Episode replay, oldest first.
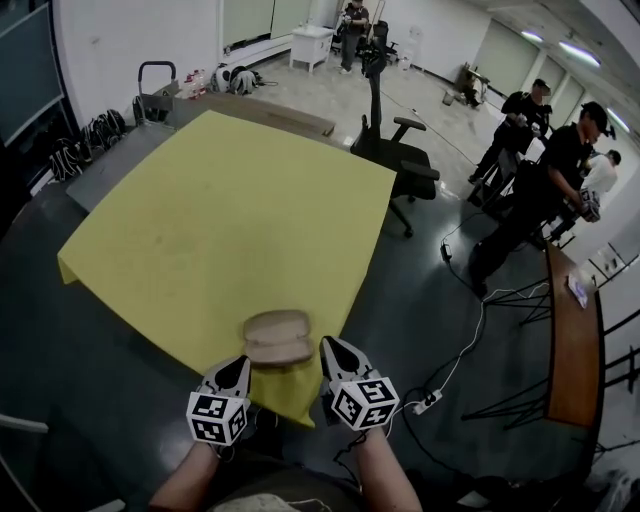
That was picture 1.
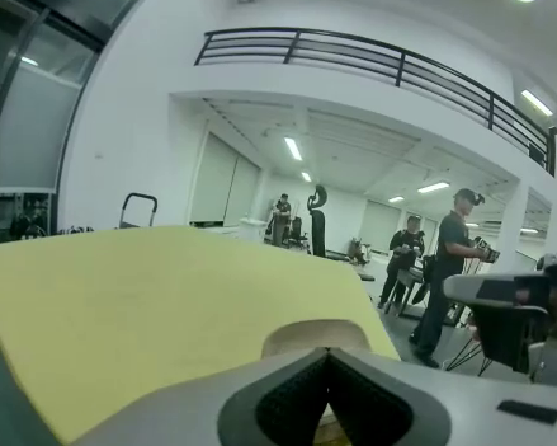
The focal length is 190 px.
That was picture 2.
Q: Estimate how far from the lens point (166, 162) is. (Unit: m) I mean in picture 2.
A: ~3.15 meters
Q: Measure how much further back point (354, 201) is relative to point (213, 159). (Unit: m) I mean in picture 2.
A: ~1.19 meters
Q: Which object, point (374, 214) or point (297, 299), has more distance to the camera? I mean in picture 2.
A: Point (374, 214)
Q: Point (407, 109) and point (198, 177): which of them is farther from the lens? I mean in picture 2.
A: Point (198, 177)
